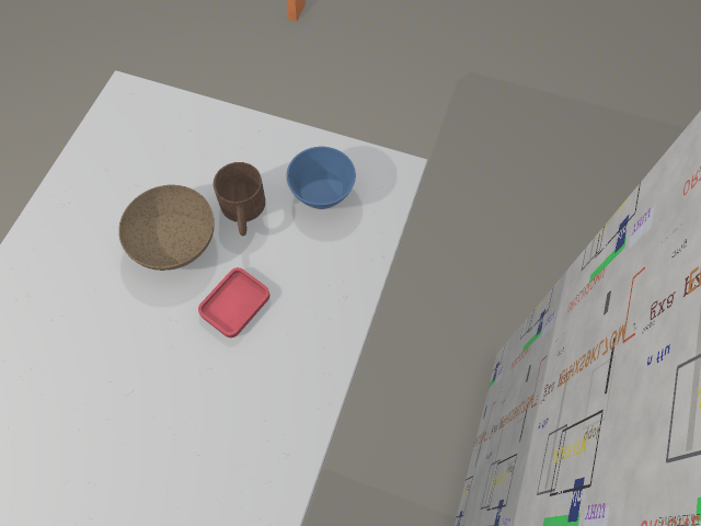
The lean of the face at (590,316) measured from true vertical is 0 deg.
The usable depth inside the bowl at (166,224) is 3.5cm.
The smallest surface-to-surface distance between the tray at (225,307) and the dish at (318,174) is 13.6cm.
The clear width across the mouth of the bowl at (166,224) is 13.7cm.
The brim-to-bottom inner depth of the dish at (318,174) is 4.1cm.
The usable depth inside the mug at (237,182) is 5.5cm.
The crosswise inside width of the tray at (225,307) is 6.2cm.
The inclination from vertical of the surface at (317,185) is 90 deg.
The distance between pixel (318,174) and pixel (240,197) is 13.1cm.
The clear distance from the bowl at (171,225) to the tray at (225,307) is 4.8cm.
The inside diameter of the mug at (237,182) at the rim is 6.8cm.
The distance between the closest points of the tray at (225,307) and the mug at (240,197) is 4.8cm.
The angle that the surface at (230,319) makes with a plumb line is 90 deg.
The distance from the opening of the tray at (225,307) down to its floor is 0.8cm.
